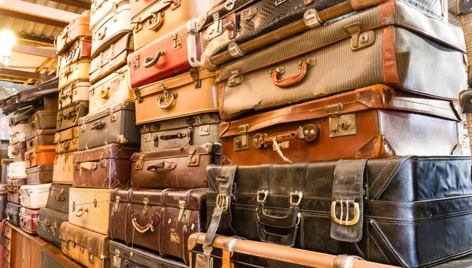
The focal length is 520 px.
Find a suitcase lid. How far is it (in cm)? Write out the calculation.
Position in the image: (340, 108)
Edge pixels: (219, 125), (451, 101)
Apparent size = sqrt((451 - 219)**2 + (125 - 101)**2) = 233 px
Physical size ~ 75.4 cm
Depth = focal length * physical size / apparent size = 520 * 75.4 / 233 = 168.3 cm
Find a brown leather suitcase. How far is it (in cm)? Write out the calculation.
Position in the image: (344, 130)
Edge pixels: (222, 139), (458, 118)
Apparent size = sqrt((458 - 222)**2 + (139 - 118)**2) = 237 px
Physical size ~ 77.3 cm
Depth = focal length * physical size / apparent size = 520 * 77.3 / 237 = 169.6 cm
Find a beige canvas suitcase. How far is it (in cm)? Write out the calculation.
Position in the image: (177, 97)
Edge pixels: (136, 108), (216, 86)
Apparent size = sqrt((216 - 136)**2 + (108 - 86)**2) = 83 px
Physical size ~ 38.9 cm
Depth = focal length * physical size / apparent size = 520 * 38.9 / 83 = 243.7 cm
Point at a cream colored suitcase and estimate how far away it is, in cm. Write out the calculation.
Position in the image: (90, 208)
Edge pixels: (75, 188), (107, 233)
Apparent size = sqrt((107 - 75)**2 + (233 - 188)**2) = 55 px
Physical size ~ 31.7 cm
Depth = focal length * physical size / apparent size = 520 * 31.7 / 55 = 299.7 cm
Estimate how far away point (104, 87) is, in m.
3.23
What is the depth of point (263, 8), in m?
1.91
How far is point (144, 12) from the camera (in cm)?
273.9
